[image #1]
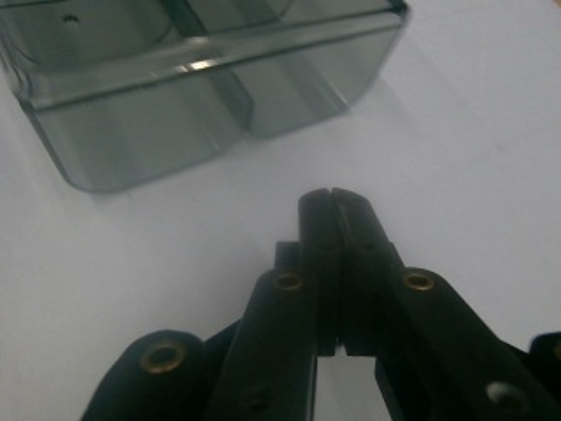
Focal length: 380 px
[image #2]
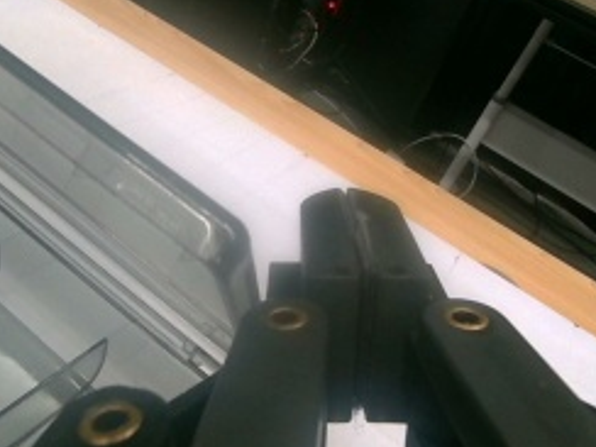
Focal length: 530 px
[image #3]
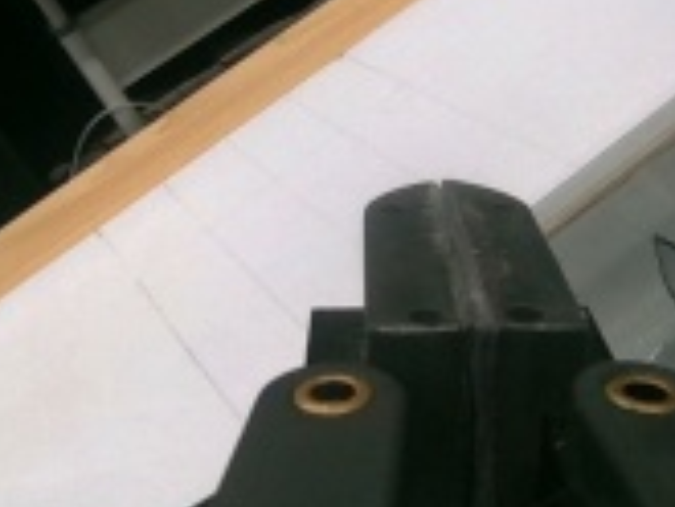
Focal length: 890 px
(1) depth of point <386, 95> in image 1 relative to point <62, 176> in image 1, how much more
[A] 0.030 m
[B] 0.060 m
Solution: [B] 0.060 m
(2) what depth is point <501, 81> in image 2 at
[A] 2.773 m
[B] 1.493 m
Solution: [B] 1.493 m
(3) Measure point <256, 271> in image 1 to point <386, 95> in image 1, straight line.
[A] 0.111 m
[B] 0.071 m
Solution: [A] 0.111 m
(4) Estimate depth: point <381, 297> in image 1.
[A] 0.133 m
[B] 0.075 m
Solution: [B] 0.075 m
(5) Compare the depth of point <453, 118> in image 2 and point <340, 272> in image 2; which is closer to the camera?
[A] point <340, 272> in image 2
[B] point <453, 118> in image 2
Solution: [A] point <340, 272> in image 2
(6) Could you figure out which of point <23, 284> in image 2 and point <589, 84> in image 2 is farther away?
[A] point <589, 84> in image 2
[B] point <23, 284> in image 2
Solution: [A] point <589, 84> in image 2
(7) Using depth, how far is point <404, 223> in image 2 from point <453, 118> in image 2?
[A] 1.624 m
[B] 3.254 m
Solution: [A] 1.624 m
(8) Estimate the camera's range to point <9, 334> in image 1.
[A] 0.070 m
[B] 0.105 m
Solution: [B] 0.105 m
